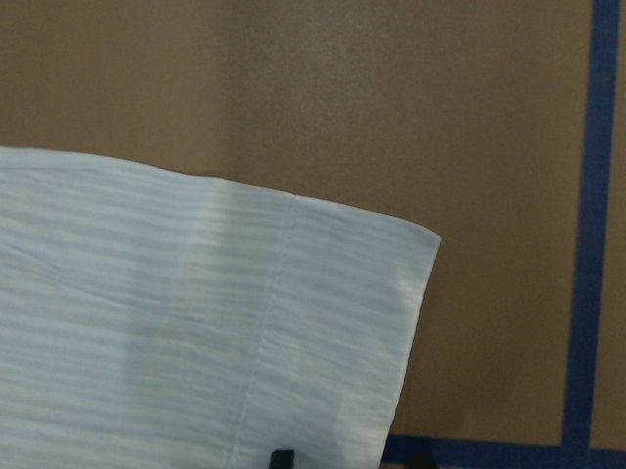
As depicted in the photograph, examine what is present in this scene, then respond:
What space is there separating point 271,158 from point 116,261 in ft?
0.21

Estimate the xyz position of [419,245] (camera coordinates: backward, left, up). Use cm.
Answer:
(-15.6, -3.6, -0.4)

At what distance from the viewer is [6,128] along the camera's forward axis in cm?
15.5

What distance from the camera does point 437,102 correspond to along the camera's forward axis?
159 mm

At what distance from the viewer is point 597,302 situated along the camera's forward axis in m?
0.16

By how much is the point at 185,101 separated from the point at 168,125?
1.0 cm

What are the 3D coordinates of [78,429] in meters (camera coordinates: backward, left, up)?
(-0.150, 0.078, -0.065)

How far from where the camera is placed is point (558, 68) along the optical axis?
0.528 feet

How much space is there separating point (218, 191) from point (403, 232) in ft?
0.21

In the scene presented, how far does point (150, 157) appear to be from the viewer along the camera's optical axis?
0.16 meters

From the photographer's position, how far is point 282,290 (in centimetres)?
15.4

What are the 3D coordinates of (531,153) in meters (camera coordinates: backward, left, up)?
(-0.160, -0.077, 0.028)

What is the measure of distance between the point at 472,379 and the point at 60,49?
18.3 cm

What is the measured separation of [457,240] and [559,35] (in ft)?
0.27

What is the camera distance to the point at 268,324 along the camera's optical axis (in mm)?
154

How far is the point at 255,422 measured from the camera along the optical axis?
152 millimetres

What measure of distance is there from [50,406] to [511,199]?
0.17 metres

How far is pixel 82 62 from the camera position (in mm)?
156
